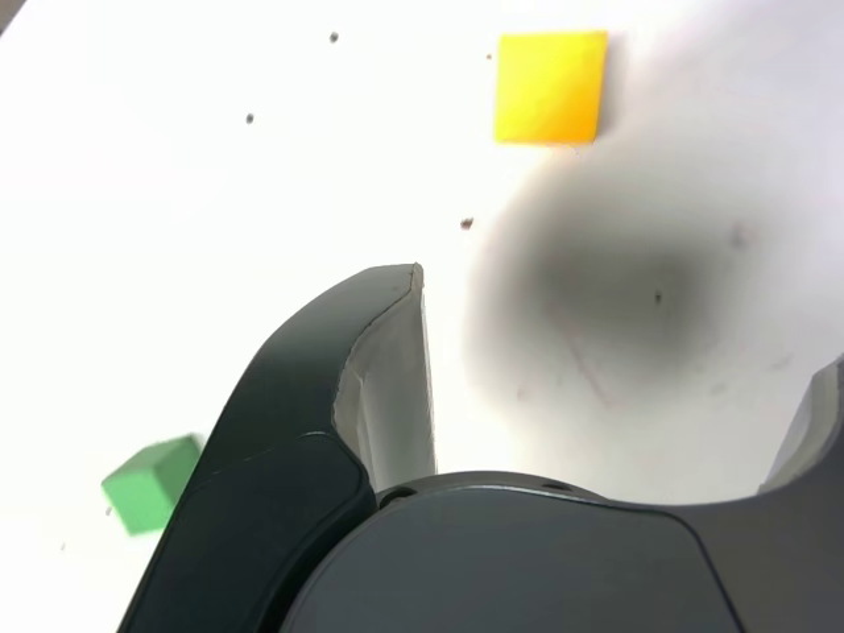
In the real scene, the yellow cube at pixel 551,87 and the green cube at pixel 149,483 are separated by 11.5 inches, point to point.
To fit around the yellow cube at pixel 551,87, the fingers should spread 1.6 inches.
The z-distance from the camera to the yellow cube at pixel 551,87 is 7.7 inches.
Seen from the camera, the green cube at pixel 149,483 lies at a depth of 11.6 inches.
